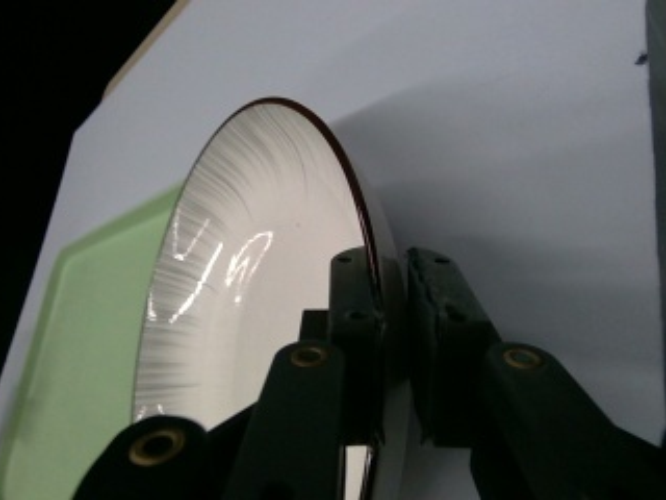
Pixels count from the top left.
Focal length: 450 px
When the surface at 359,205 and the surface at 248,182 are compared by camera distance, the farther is the surface at 248,182.
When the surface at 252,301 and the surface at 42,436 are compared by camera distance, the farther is the surface at 42,436.
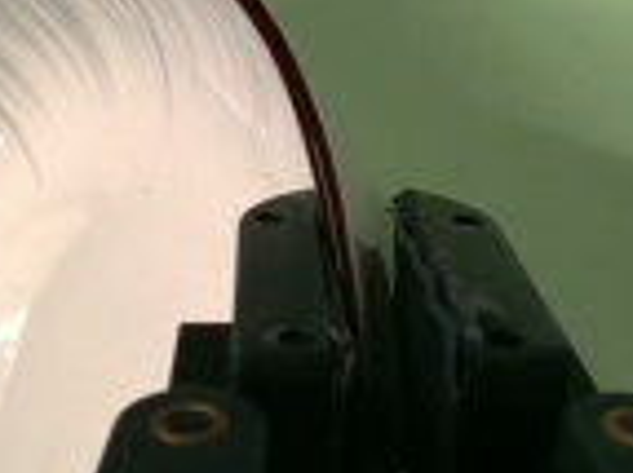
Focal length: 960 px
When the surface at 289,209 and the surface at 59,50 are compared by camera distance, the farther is the surface at 59,50.
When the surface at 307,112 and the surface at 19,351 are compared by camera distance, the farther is the surface at 19,351.
